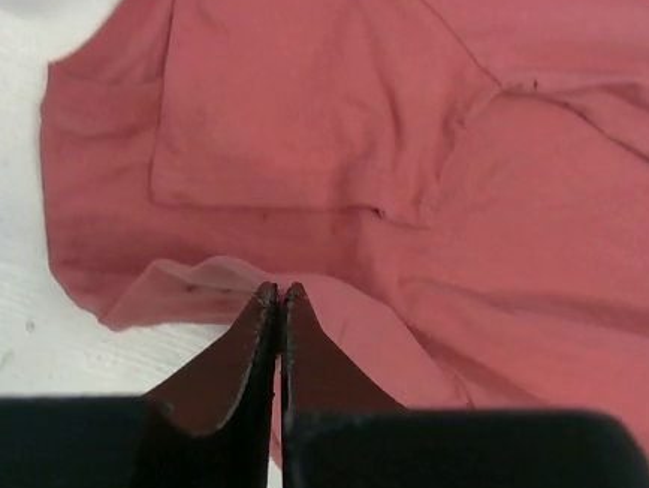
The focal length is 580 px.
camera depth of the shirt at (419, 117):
35.3 centimetres.
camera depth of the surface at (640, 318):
43.4 centimetres.
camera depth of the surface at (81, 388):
32.0 centimetres.
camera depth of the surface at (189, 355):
33.5 centimetres.
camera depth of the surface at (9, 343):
30.6 centimetres.
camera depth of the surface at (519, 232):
39.2 centimetres.
